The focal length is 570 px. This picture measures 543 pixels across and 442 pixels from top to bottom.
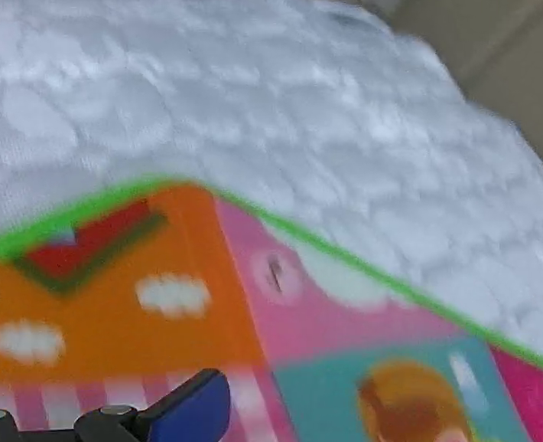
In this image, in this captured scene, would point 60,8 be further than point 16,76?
Yes

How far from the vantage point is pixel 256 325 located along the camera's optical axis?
0.974 ft

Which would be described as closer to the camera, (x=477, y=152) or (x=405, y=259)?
(x=405, y=259)

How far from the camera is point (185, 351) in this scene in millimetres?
265

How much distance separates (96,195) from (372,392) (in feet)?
0.60

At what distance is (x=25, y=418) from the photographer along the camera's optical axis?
0.667 ft

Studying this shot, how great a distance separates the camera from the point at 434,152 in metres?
0.58

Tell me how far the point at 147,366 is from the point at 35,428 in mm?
63

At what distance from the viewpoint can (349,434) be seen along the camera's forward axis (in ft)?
0.92

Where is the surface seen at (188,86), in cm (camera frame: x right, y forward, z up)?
(-6.4, 42.0, 10.0)

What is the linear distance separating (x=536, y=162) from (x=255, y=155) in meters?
0.47

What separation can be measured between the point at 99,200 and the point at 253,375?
12.0cm

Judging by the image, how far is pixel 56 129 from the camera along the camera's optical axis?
32.3 cm

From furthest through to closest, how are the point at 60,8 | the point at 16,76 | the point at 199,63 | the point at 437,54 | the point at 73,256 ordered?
1. the point at 437,54
2. the point at 199,63
3. the point at 60,8
4. the point at 16,76
5. the point at 73,256

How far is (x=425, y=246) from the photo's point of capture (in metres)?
0.45

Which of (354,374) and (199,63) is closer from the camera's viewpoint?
(354,374)

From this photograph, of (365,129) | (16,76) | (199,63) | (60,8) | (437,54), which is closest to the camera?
(16,76)

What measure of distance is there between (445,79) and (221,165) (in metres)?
0.49

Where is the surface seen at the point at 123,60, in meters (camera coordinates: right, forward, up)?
(-0.110, 0.394, 0.114)

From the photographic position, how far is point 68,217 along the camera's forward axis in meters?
0.28

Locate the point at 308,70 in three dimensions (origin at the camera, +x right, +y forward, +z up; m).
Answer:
(0.032, 0.534, 0.144)

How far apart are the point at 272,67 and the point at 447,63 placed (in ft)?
1.32

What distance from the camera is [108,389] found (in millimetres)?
233
